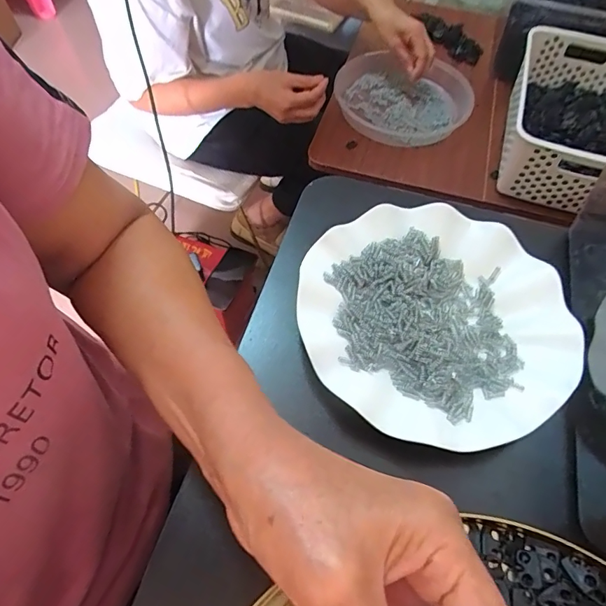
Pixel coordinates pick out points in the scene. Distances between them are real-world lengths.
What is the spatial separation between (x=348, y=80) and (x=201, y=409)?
0.782 m

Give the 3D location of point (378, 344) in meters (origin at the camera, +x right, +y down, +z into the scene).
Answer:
(0.052, 0.028, 0.302)

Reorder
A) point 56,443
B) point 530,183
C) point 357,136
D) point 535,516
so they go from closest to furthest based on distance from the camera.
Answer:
point 56,443
point 535,516
point 530,183
point 357,136

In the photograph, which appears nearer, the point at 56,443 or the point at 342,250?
the point at 56,443

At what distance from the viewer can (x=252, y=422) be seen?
193 mm

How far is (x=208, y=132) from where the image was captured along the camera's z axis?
90.0cm

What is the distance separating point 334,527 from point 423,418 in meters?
0.128

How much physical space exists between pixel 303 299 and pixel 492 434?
14.5cm

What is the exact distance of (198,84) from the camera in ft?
2.400

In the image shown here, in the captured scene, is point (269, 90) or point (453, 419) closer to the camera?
point (453, 419)

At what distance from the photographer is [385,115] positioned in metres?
0.783

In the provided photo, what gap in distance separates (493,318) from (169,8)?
2.146 feet

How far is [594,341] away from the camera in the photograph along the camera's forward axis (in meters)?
0.293

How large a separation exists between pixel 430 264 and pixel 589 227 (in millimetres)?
135

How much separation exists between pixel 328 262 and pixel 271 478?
18.3cm

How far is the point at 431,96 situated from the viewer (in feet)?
2.735

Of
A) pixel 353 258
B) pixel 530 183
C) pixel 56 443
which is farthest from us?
pixel 530 183

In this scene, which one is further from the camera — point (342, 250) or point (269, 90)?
point (269, 90)

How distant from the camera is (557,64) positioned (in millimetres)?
793

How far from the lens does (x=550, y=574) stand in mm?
237

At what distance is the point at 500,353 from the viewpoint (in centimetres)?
30.2

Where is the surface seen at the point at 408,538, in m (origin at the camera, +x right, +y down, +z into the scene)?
(0.038, 0.085, 0.159)

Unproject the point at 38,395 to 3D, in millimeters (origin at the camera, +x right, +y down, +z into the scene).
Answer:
(-123, 43, 207)
